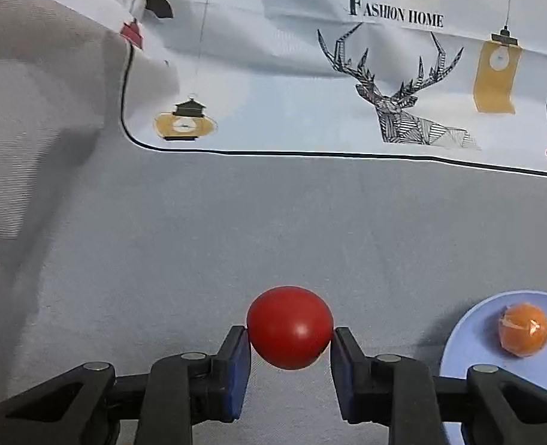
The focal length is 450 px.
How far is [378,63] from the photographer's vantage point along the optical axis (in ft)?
1.630

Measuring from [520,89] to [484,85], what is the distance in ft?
0.189

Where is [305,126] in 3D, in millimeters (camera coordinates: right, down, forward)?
(34, -101, 461)

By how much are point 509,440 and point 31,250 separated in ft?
0.876

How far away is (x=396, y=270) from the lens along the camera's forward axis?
335mm

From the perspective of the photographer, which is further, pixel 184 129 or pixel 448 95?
pixel 448 95

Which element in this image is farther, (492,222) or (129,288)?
(492,222)

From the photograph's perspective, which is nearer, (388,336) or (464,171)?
(388,336)

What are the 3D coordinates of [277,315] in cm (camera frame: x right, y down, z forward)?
(0.1, 3.0, 14.3)

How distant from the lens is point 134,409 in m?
0.091

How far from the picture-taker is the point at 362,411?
3.89 inches

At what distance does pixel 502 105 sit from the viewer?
527 millimetres

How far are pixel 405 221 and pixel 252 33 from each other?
264 mm

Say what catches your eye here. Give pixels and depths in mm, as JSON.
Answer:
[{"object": "red tomato", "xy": [290, 328], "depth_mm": 141}]

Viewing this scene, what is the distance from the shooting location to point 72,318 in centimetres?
26.1

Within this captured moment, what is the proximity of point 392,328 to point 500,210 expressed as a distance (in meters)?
0.197

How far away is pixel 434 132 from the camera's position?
1.576 feet

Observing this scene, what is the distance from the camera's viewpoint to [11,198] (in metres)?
0.204
